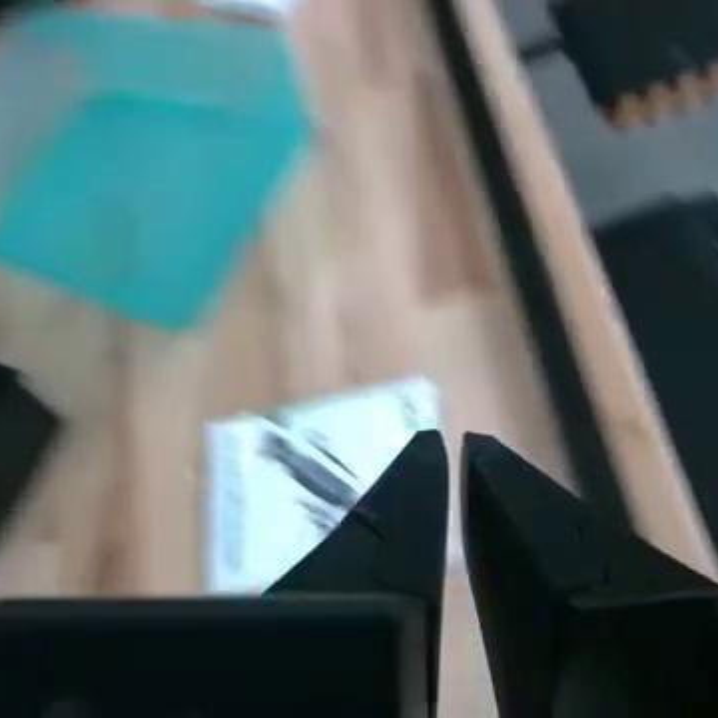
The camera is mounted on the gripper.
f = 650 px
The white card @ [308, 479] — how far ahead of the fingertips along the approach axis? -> 6.6 inches
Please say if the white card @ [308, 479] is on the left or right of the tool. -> left
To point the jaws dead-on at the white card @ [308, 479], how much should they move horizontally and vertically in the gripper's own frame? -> 2.1 inches to the left and 4.1 inches down
